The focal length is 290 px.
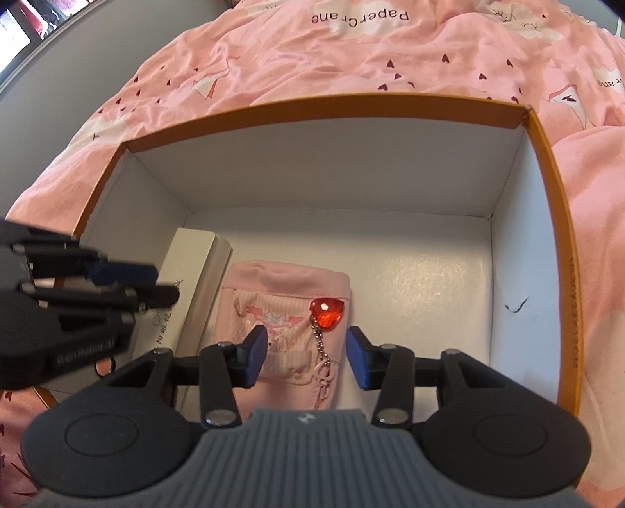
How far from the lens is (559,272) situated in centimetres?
8.7

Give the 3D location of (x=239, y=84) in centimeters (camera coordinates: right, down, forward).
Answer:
(-9.7, -25.3, 35.3)

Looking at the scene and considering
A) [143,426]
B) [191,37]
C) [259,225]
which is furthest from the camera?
[191,37]

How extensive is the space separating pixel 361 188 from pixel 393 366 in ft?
0.506

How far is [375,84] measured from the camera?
0.245m

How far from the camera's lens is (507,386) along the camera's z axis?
0.197ft

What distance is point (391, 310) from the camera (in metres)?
0.201

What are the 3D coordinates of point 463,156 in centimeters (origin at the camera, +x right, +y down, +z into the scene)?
(9.5, -6.5, 15.2)

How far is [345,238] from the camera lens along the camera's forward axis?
0.764 feet

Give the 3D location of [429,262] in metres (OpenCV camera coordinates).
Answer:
(0.090, -0.001, 0.205)

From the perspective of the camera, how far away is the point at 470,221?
20.5cm

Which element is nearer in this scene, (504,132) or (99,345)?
(99,345)

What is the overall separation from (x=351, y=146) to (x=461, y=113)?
2.81 inches

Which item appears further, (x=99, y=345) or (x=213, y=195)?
(x=213, y=195)

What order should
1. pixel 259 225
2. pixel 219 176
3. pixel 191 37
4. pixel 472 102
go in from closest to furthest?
pixel 472 102
pixel 219 176
pixel 259 225
pixel 191 37

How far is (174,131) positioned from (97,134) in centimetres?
31.2

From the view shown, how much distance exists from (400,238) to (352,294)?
0.057 metres

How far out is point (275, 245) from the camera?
24.9 centimetres

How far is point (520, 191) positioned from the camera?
0.437ft

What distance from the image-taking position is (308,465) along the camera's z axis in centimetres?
4.1

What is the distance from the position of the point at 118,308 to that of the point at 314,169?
0.154 meters

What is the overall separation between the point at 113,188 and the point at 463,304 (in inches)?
11.28

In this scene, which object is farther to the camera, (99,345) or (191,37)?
(191,37)
